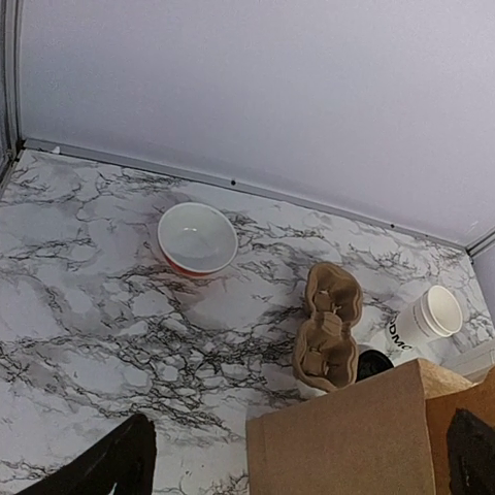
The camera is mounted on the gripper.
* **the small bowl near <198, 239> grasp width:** 10.7 centimetres
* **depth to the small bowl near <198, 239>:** 50.9 centimetres
